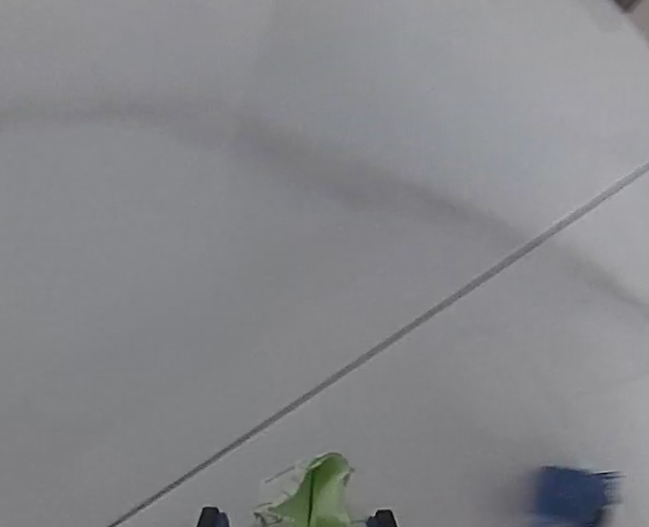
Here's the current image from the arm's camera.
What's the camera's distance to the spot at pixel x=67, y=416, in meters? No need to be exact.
0.21 m
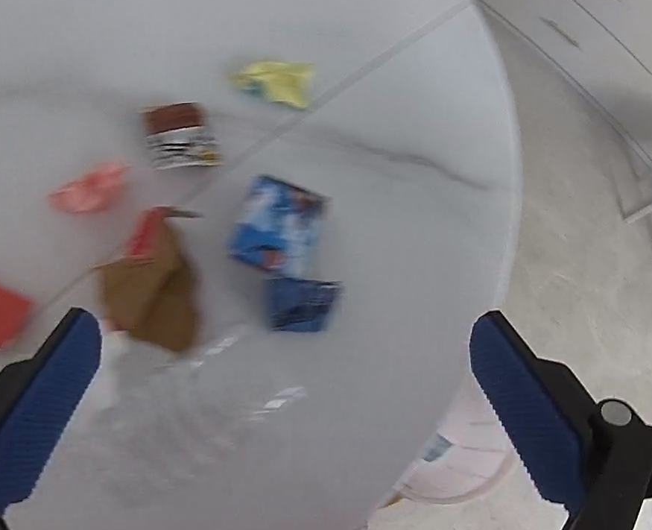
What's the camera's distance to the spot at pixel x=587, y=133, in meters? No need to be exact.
1.63 m
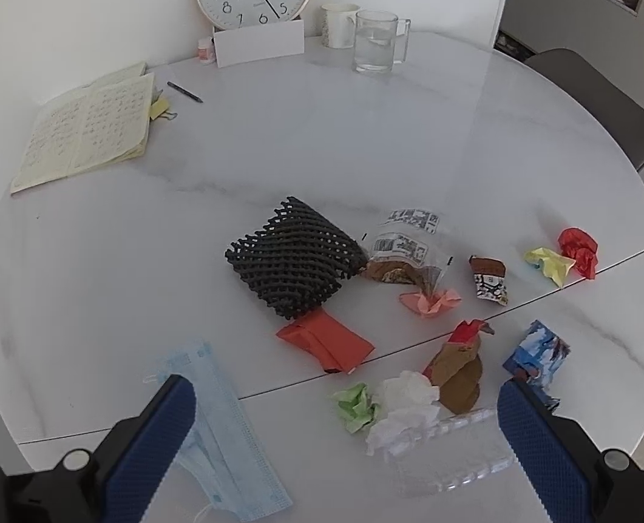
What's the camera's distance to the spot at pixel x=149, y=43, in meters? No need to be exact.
0.69 m
